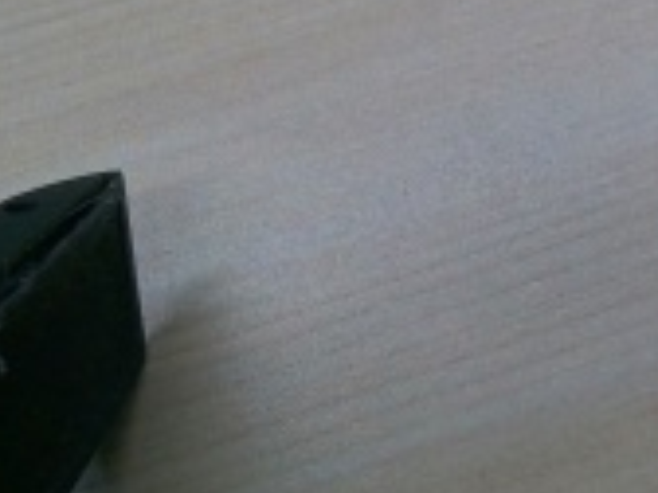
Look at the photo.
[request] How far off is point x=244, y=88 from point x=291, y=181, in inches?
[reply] 0.6 in.
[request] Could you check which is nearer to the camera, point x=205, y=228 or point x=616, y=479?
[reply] Point x=616, y=479.
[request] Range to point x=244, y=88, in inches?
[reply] 4.5 in.
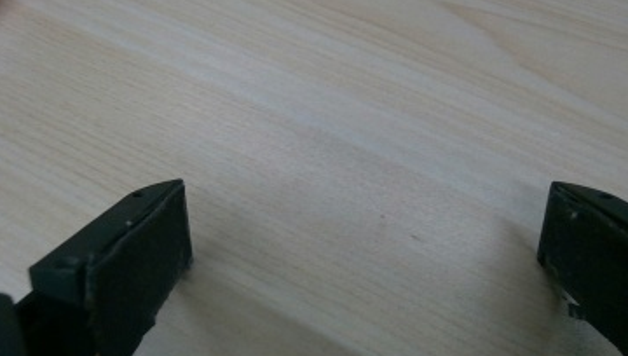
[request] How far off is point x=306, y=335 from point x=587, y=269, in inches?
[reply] 2.5 in.
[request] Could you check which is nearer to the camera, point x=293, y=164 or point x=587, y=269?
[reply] Point x=587, y=269.
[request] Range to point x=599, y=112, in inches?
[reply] 4.6 in.
